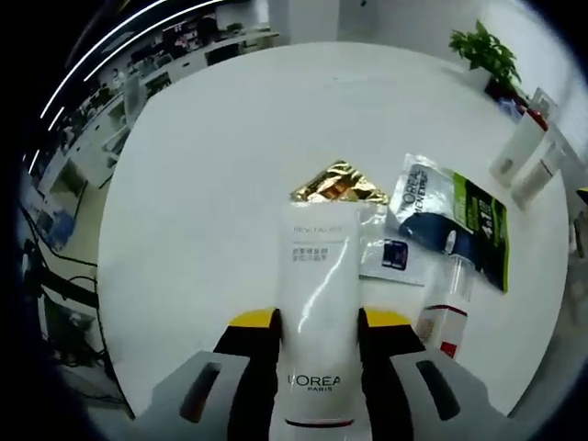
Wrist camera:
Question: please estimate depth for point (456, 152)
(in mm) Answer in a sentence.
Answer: I'd estimate 205 mm.

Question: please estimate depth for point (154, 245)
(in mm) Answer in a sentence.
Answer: I'd estimate 145 mm.

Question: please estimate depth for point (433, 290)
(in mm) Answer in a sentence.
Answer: I'd estimate 122 mm.

